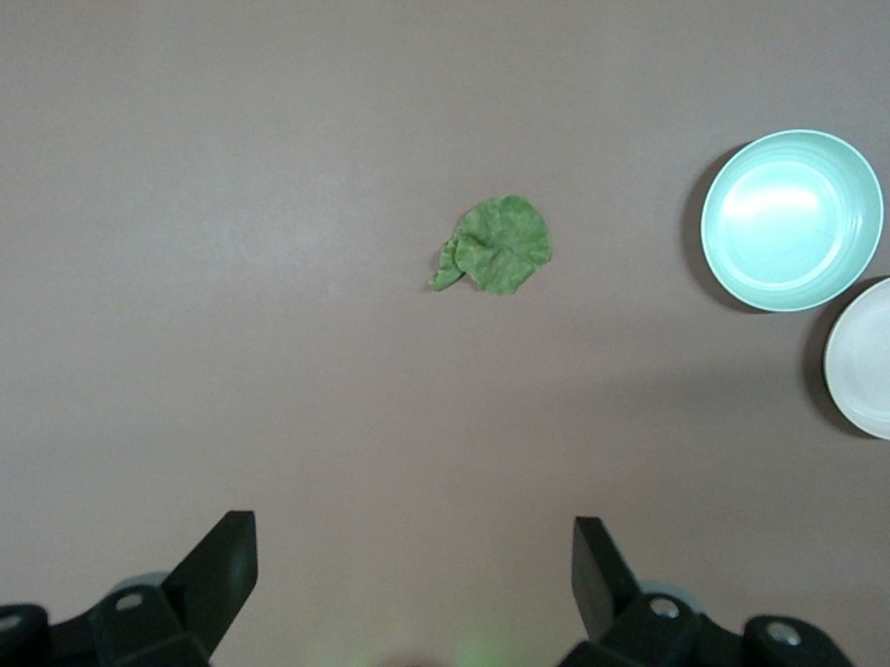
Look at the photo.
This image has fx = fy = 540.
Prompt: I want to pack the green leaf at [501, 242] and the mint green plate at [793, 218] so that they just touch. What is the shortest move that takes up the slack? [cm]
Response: 16.6 centimeters

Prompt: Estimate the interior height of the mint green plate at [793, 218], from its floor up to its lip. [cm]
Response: 1.8 centimeters

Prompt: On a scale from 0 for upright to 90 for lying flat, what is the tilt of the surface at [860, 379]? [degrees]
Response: 87 deg

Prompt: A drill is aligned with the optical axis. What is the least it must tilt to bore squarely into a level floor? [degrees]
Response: 8 deg

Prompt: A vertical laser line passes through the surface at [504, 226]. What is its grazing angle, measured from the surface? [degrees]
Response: 82 deg

